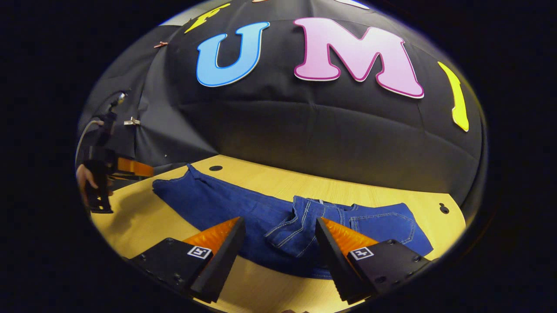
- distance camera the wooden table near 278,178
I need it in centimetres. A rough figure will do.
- 42 cm
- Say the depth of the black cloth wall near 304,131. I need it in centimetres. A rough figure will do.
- 37 cm
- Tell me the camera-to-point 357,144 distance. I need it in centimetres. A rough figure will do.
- 33 cm
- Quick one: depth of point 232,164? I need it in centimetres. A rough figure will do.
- 51 cm
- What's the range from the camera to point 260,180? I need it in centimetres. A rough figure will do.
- 40 cm
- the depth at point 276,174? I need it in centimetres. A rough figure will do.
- 44 cm
